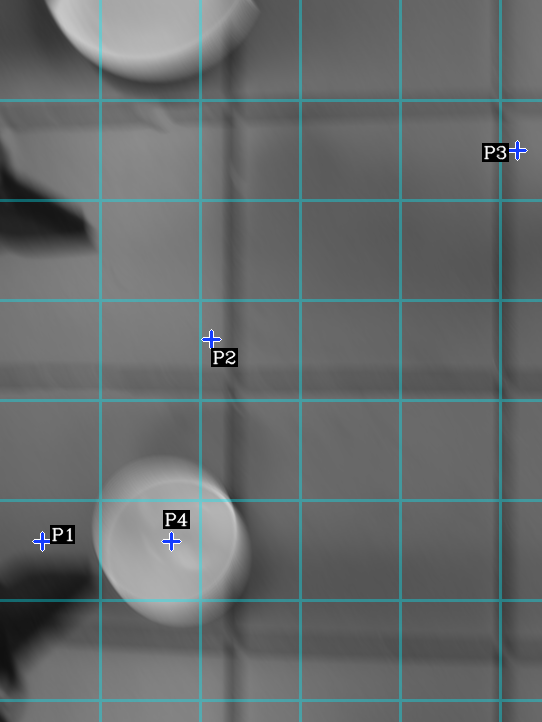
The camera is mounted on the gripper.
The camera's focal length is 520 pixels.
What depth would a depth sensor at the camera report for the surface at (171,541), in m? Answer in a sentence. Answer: It's about 0.472 m away.
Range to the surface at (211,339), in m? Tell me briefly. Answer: About 0.470 m from the camera.
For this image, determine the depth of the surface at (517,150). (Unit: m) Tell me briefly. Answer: Looks like 0.451 m.
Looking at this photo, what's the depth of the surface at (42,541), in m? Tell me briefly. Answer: Estimated at 0.483 m.
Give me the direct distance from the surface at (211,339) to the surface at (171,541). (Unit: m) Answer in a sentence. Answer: They're about 0.186 m apart.
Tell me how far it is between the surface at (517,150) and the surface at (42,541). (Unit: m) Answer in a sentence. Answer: It's about 0.550 m.
